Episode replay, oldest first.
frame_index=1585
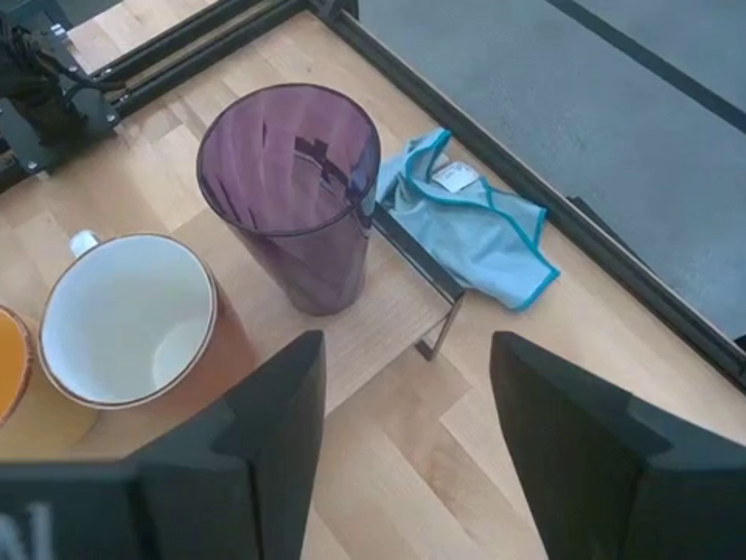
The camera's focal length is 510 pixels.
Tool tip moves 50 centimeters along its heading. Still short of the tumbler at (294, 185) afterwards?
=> No
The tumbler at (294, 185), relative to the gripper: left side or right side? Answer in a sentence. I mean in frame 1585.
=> Pretty sure it's left.
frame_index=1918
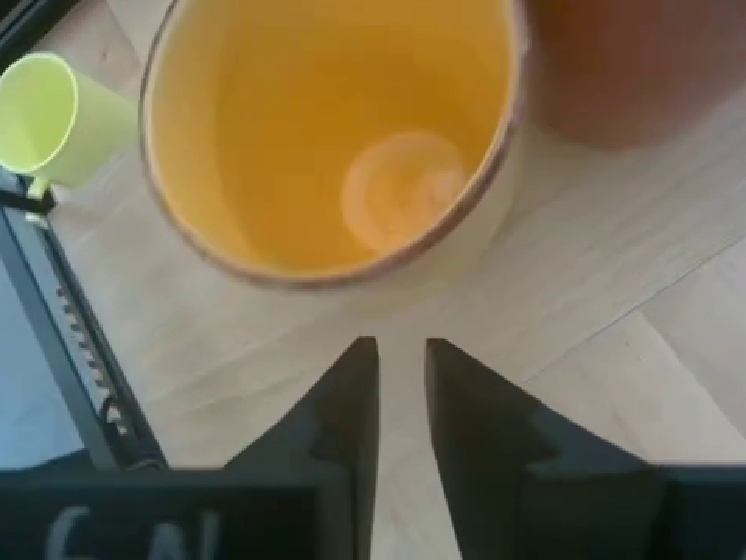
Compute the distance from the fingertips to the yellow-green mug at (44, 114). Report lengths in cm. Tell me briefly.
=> 40.4 centimeters.
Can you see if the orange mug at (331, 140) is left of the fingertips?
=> Yes
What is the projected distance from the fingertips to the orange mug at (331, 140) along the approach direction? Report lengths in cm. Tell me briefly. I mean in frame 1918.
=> 8.5 centimeters in the pointing direction.
